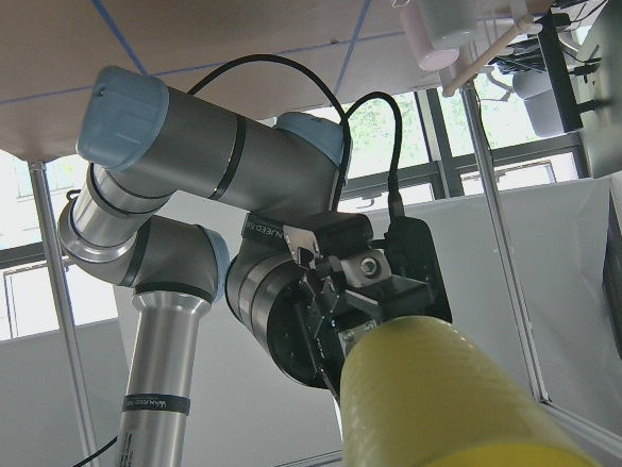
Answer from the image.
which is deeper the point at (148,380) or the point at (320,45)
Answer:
the point at (320,45)
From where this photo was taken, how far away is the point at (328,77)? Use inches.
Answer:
43.8 inches
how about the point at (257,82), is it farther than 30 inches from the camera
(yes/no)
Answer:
yes
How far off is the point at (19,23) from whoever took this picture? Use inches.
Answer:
26.2 inches
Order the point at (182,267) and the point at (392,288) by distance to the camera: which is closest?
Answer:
the point at (392,288)
